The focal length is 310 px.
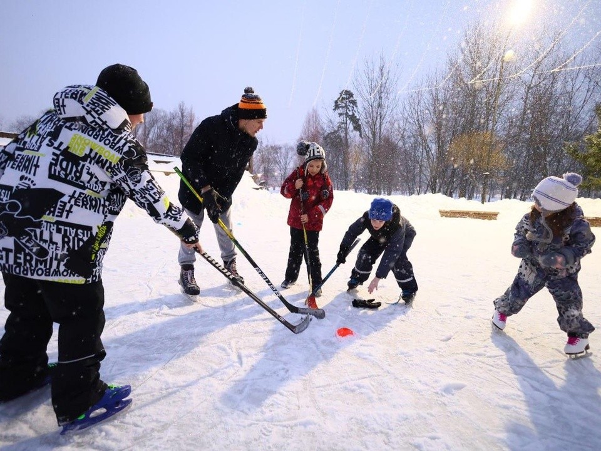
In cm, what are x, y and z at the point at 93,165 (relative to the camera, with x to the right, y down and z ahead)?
(-107, -31, 162)

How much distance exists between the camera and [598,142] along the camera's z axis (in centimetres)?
1448

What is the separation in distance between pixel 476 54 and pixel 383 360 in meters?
23.8

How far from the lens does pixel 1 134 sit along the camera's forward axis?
15.4 meters

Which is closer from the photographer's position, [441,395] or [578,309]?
[441,395]

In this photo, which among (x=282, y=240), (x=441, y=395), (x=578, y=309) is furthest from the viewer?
(x=282, y=240)

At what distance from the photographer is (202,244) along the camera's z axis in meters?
6.54

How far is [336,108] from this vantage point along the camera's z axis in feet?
112

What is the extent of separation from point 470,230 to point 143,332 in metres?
9.43

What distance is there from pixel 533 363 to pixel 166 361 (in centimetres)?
295

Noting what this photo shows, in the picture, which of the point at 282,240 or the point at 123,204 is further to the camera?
the point at 282,240

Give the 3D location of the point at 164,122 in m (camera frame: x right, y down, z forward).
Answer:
(-22.52, -17.04, 51.56)

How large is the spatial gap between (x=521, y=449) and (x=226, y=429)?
1.66 meters

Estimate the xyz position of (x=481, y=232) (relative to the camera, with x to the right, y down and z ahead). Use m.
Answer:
(5.33, 0.21, 9.20)

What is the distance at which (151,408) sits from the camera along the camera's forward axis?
6.35 ft

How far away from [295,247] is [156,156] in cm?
2103

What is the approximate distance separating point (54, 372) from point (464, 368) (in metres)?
2.74

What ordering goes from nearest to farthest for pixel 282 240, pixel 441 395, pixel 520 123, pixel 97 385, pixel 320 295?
pixel 97 385, pixel 441 395, pixel 320 295, pixel 282 240, pixel 520 123

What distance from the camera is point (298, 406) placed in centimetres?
199

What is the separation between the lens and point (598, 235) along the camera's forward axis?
884 centimetres

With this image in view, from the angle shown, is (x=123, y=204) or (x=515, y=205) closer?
(x=123, y=204)

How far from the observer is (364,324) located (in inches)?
125

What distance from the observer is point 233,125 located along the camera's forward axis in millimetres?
3398
